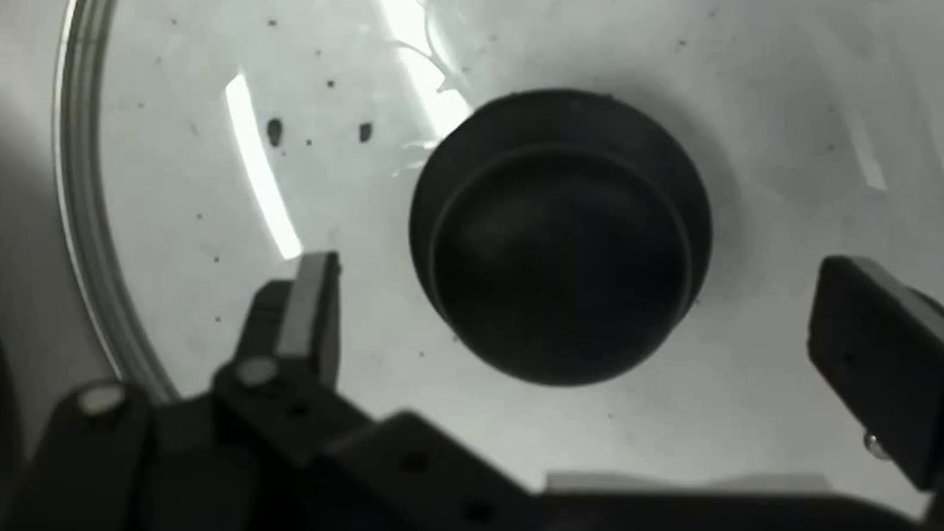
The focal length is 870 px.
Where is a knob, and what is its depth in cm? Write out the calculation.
Position in the image: (563, 246)
Endpoints: (462, 124), (662, 343)
Size in pixels = √((662 − 462)² + (343 − 124)²) = 297 px
Physical size ≈ 5.9 cm
Distance from the camera = focal length × physical size / size in pixels = 870 × 5.9 / 297 = 17.3 cm
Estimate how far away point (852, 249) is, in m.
0.198
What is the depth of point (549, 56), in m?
0.201
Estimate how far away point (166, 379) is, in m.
0.244
